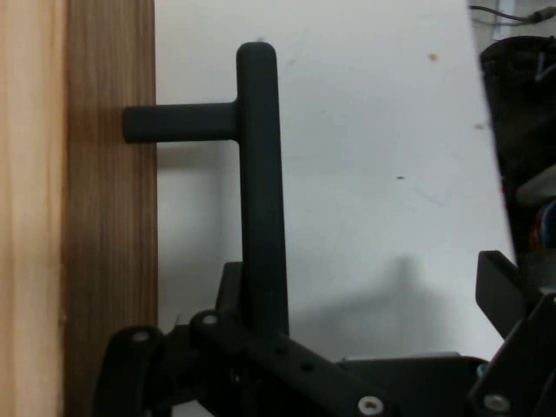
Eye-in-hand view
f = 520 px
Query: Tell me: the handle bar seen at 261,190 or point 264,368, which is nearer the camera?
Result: Point 264,368.
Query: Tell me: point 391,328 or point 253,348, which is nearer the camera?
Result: Point 253,348.
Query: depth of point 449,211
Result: 23.4 centimetres.
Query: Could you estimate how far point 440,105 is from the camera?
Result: 24.3 centimetres.
